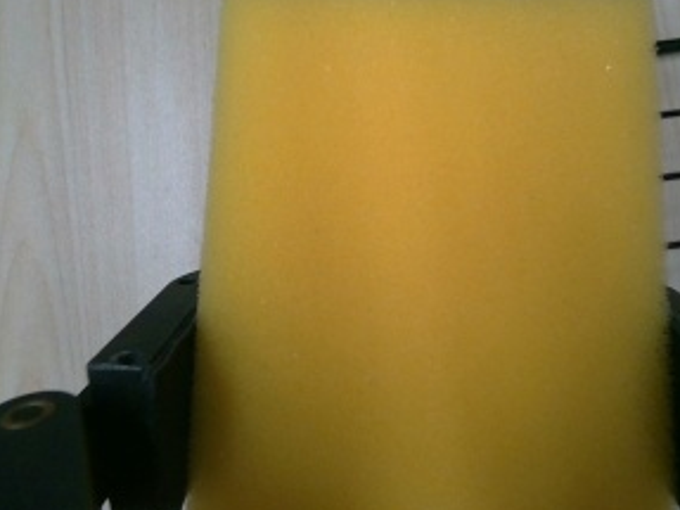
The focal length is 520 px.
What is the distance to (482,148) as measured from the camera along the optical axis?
2.80 inches

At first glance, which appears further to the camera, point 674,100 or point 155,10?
point 155,10

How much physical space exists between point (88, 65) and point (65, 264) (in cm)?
7.2

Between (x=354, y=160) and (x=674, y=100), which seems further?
(x=674, y=100)

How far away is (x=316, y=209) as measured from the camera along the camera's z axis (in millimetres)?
72

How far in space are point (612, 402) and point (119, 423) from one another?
6.5 centimetres

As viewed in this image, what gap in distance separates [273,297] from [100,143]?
0.14 metres

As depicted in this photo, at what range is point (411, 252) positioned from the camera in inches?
2.77

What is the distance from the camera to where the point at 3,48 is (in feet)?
0.63

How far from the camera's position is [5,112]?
188 mm

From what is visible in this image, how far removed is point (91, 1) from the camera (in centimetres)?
19.3

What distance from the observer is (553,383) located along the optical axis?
0.07 meters

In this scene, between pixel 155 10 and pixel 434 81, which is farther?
pixel 155 10

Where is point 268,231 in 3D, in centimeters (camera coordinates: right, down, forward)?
(-1.0, -0.3, 7.2)

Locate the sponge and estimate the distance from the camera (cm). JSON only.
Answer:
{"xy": [430, 269], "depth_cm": 7.0}

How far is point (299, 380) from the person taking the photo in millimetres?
70

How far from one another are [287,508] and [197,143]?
139 millimetres

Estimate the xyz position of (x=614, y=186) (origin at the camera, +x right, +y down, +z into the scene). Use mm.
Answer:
(39, -10, 70)
